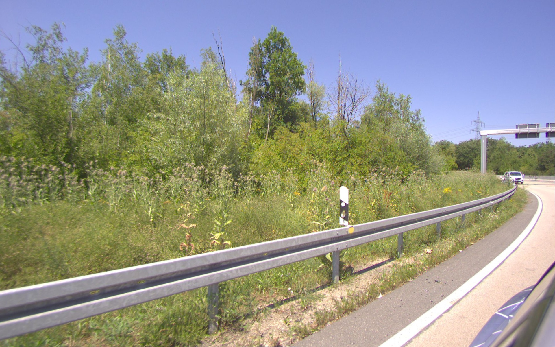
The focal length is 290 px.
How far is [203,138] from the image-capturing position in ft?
35.5

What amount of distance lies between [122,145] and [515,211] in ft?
58.2

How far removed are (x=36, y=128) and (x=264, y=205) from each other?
27.7ft

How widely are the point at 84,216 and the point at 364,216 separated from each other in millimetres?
6177

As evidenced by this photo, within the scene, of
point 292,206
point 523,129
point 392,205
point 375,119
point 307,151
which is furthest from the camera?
point 523,129

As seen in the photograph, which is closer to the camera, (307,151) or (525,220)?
(525,220)

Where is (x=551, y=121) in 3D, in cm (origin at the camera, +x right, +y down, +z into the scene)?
(3938, -668, 4066)

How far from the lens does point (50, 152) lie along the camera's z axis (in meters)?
9.35

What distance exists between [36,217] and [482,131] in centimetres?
5370

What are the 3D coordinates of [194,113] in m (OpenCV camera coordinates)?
(-3.39, -2.33, 12.29)

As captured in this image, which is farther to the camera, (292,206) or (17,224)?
(292,206)

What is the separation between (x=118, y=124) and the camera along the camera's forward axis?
48.7 ft

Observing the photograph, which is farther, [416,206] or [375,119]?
[375,119]

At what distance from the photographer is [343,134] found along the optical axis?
75.7 feet

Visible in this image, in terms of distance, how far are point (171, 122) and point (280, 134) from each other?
892cm

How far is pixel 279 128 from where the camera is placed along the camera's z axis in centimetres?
1944

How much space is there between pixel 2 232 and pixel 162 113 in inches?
312

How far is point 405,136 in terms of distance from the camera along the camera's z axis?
2474 centimetres

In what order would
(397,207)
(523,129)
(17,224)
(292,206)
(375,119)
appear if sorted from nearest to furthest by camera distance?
(17,224) < (292,206) < (397,207) < (375,119) < (523,129)

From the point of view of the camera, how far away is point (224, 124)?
10.4m

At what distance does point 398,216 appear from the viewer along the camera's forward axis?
888 cm

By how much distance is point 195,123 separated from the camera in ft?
36.5

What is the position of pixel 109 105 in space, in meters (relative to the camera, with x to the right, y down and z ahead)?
(-9.01, -3.43, 15.76)
